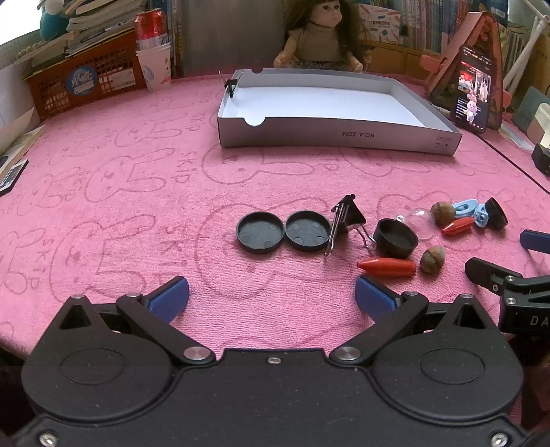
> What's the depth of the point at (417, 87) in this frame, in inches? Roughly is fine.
20 in or so.
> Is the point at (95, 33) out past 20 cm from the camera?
Yes.
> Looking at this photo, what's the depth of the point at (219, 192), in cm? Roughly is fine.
Its depth is about 22 cm.
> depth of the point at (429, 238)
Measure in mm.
It's 182 mm away.
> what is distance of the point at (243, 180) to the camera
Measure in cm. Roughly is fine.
I'd say 23 cm.
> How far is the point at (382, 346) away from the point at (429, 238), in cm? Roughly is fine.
15 cm
